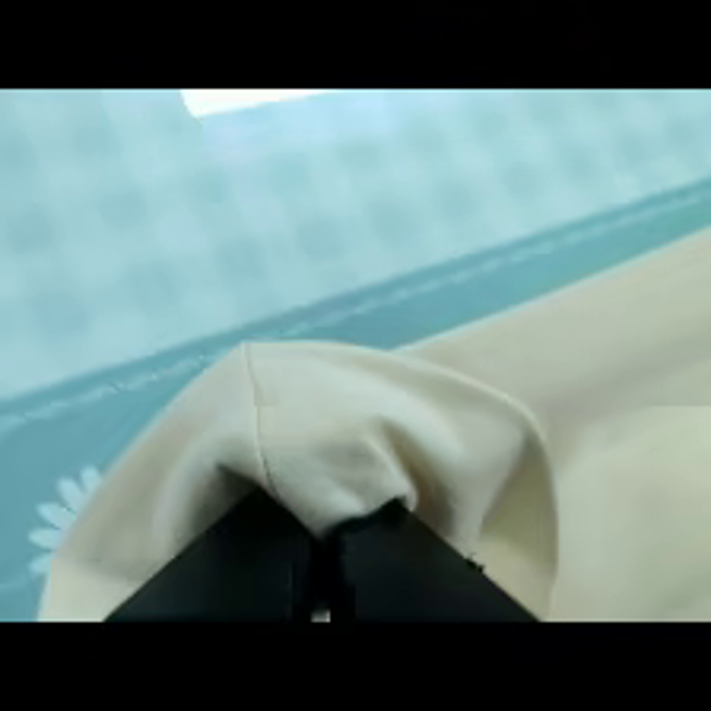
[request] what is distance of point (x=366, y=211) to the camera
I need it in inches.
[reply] It's roughly 27.5 inches from the lens.
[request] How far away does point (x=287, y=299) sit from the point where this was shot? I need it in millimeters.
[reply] Roughly 647 millimeters.
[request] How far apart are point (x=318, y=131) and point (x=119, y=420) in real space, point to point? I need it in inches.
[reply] About 13.0 inches, straight-line.
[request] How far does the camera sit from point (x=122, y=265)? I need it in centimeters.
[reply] It's roughly 61.7 centimeters from the lens.
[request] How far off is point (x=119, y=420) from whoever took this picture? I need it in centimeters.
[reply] 57.4 centimeters.
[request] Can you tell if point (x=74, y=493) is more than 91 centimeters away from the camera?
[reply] no
